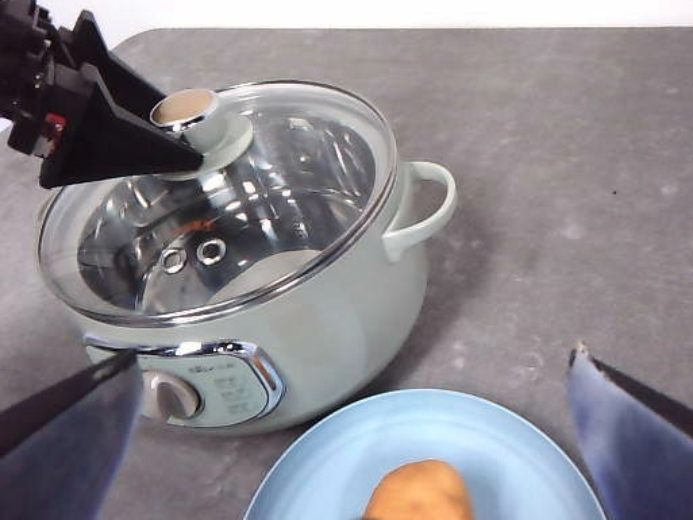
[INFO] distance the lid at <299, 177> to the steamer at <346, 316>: 16.9 cm.
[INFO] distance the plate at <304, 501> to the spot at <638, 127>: 43.7 cm.
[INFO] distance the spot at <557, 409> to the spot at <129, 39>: 91.8 cm.
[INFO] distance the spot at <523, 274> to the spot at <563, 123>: 19.9 cm.
